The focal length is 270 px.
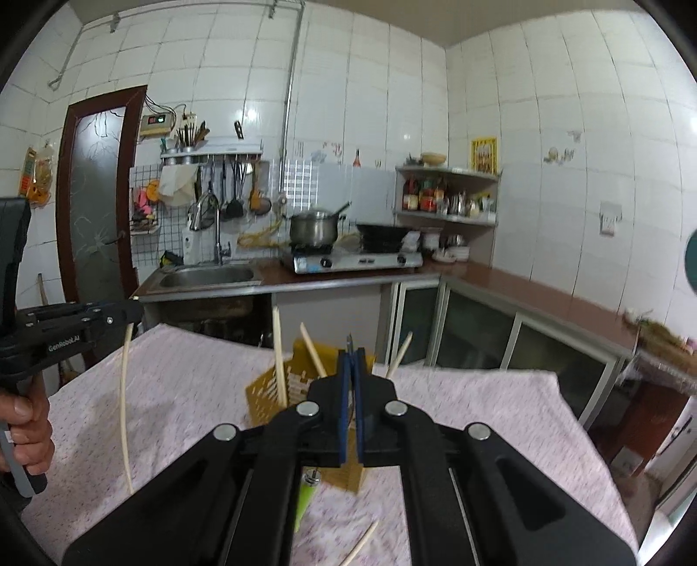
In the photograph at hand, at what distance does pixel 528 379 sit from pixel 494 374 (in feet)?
0.294

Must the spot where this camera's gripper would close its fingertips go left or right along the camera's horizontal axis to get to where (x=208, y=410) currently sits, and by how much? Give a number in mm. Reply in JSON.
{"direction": "left", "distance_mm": 243}

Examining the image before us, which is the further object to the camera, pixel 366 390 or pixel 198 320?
pixel 198 320

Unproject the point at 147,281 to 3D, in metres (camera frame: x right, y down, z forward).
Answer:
(-0.961, -0.027, 1.015)

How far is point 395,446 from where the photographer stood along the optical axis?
67mm

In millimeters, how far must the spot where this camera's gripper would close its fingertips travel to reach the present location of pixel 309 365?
215

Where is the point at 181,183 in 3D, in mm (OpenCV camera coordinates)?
(-872, -535, 1118)

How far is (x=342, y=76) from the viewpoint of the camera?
1.434m

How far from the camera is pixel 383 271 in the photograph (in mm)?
1363

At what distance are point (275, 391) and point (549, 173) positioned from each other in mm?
1811

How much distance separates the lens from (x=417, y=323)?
4.943 ft

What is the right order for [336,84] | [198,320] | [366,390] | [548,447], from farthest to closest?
[336,84] > [198,320] > [548,447] > [366,390]

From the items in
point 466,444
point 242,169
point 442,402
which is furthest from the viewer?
point 242,169

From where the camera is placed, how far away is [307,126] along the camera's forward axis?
1.461 m

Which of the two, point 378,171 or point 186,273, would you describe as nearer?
point 186,273

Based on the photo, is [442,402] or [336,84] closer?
[442,402]

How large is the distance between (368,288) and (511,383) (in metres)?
0.923

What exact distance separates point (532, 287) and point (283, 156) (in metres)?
1.653

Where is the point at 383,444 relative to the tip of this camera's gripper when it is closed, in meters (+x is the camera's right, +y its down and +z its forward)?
(0.009, 0.010, -0.061)

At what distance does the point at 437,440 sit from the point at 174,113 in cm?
177.1

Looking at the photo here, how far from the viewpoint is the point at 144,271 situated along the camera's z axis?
127.3cm

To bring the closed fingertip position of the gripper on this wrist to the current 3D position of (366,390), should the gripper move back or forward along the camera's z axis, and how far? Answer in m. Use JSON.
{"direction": "back", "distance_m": 0.036}

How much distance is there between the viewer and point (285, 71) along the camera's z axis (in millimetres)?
1275

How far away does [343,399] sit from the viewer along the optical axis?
0.089 m

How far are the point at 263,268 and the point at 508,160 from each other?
5.702ft

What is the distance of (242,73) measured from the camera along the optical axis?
1169 millimetres

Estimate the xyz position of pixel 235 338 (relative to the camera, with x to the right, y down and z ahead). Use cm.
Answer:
(-69.3, 31.2, 150.7)
